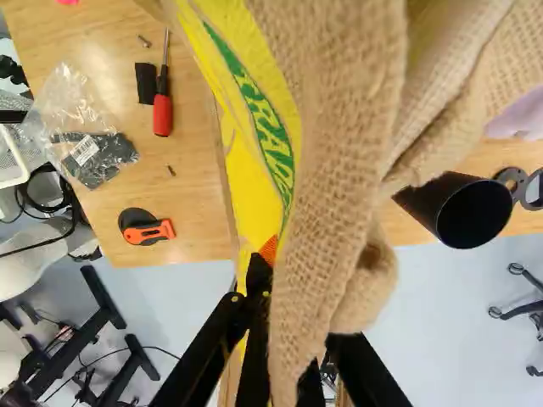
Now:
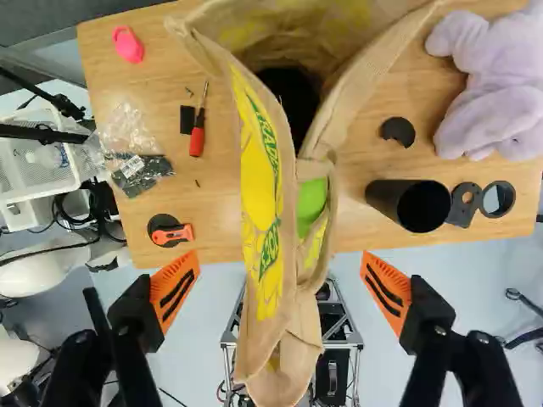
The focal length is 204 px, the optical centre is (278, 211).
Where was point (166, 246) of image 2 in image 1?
[143, 244]
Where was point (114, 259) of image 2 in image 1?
[97, 248]
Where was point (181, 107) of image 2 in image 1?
[137, 65]
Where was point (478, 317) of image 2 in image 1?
[477, 290]
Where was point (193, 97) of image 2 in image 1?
[150, 49]
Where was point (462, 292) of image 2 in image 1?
[465, 266]
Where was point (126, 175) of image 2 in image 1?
[80, 162]
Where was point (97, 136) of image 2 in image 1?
[37, 112]
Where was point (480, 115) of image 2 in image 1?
out of view
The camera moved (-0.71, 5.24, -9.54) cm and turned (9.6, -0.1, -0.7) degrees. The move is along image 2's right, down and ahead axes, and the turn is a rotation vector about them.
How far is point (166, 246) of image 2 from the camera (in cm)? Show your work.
Same point in image 1: (143, 244)
Lens distortion: small
Without the rotation = (143, 244) rotated by (-9.6, 0.1, 0.7) degrees = (137, 279)
Shift in y = 279 − 246 = 33 px
Pixels from centre = 279 − 211 = 68 px
Depth = (focal length × move down − pixels from centre × move ahead) ÷ shift = (204 × 5.24 − 68 × (-9.54)) ÷ 33 = (1068.96 − (-648.72)) ÷ 33 = 1717.68 ÷ 33 = 52.1 cm
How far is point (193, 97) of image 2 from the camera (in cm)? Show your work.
Same point in image 1: (150, 49)
Lens distortion: small
Without the rotation = (150, 49) rotated by (-9.6, 0.1, 0.7) degrees = (166, 97)
Shift in x = 166 − 193 = -27 px
Pixels from centre = 166 − 278 = -112 px
Depth = (focal length × move right − pixels from centre × move ahead) ÷ shift = (204 × (-0.71) − (-112) × (-9.54)) ÷ (-27) = (-144.84 − 1068.48) ÷ (-27) = -1213.32 ÷ (-27) = 44.9 cm
